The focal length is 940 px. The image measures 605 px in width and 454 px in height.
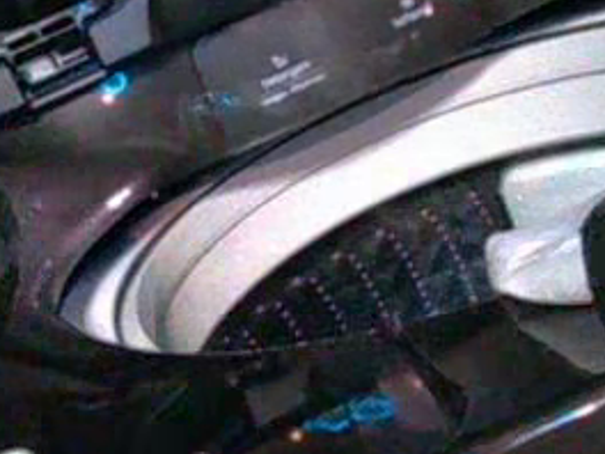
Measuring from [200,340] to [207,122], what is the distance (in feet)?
0.457

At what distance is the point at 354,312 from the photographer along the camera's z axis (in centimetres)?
74.8

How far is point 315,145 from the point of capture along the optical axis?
681 millimetres

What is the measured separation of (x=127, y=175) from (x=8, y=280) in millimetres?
462

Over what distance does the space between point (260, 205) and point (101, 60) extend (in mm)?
176

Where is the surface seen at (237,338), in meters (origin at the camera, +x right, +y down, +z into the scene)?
(-0.047, 0.077, 0.663)

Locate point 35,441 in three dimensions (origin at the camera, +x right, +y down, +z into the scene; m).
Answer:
(-0.074, 0.059, 0.260)

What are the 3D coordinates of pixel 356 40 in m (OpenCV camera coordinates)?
(0.033, -0.119, 0.590)

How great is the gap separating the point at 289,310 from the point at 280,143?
0.489ft

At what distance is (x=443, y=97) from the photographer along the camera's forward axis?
0.682 metres

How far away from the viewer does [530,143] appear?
69.2 cm

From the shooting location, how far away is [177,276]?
60.5 cm

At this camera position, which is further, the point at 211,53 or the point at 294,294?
the point at 294,294

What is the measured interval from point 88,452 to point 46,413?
36 mm

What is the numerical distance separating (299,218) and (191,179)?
126 mm

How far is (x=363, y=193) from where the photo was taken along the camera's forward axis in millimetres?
705

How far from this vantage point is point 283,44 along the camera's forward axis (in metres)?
0.578

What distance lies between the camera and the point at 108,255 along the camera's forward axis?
1.818ft

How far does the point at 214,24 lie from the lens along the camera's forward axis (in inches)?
22.03
